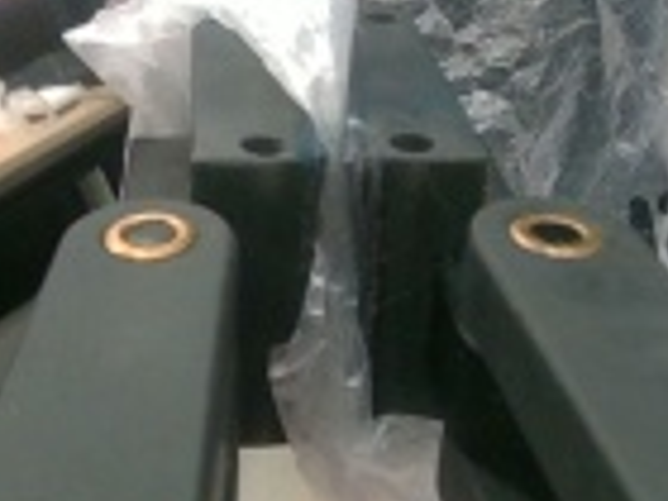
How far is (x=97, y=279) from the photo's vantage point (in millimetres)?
75

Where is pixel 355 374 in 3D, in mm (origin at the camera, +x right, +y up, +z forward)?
(2, -11, 99)

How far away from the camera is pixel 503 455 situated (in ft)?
0.288

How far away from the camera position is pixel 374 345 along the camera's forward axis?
9.8 cm

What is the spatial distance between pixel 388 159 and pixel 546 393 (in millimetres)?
29

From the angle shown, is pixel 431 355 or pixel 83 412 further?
pixel 431 355

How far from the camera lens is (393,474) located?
10.4 centimetres

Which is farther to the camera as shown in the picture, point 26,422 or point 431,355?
point 431,355

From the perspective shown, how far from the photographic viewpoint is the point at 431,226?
94 mm

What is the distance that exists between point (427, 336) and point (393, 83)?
0.029 m

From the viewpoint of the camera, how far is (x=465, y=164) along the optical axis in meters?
0.093

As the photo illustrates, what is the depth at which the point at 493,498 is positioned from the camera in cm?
8.6

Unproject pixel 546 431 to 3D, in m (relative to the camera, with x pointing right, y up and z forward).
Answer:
(0.014, -0.012, 0.071)

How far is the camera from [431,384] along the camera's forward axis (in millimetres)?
98

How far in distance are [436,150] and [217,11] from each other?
0.045 metres

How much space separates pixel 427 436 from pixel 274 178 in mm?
29

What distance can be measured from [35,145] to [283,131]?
1.289 metres

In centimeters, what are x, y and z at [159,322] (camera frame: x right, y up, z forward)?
(-1.2, -0.5, 7.1)

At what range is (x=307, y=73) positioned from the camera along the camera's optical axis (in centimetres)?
10.7

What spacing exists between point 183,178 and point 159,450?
40 mm
